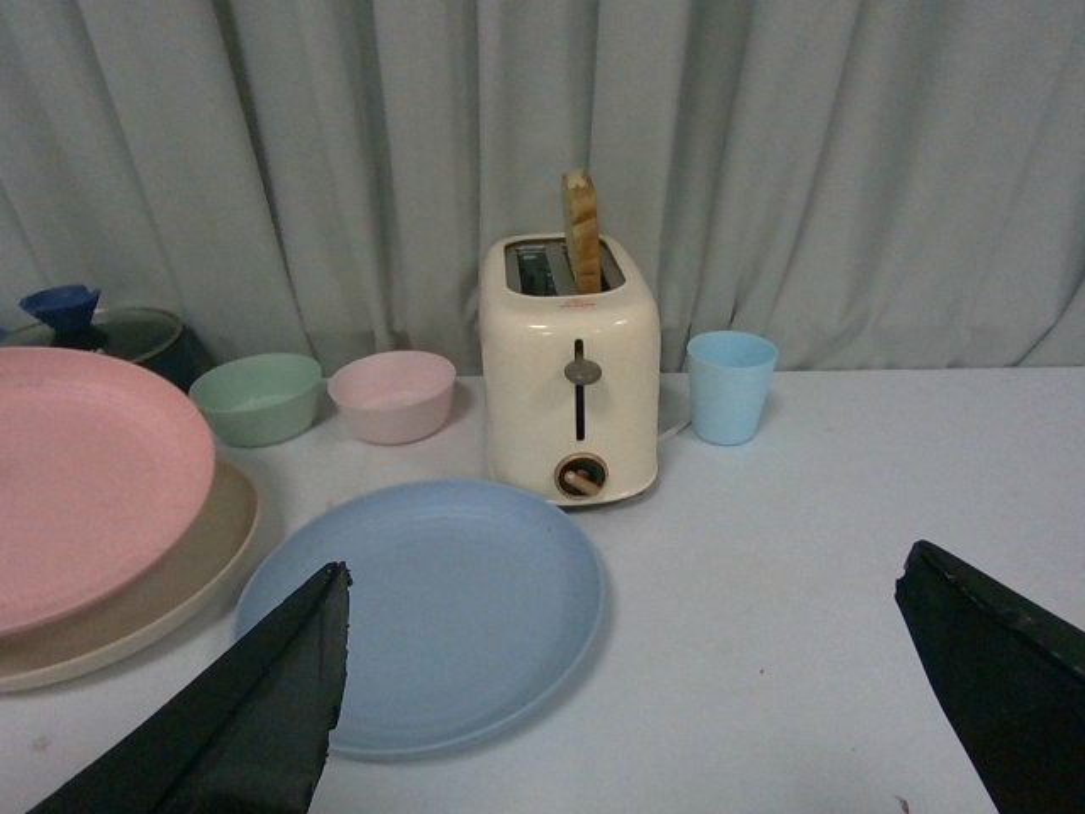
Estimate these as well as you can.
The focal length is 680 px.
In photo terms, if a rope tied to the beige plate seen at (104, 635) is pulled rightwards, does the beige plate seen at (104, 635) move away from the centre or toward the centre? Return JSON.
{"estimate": "toward the centre"}

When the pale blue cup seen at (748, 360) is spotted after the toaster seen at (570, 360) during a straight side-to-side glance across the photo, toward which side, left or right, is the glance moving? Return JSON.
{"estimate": "right"}

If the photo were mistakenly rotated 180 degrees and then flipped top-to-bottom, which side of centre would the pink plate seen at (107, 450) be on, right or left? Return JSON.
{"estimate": "right"}

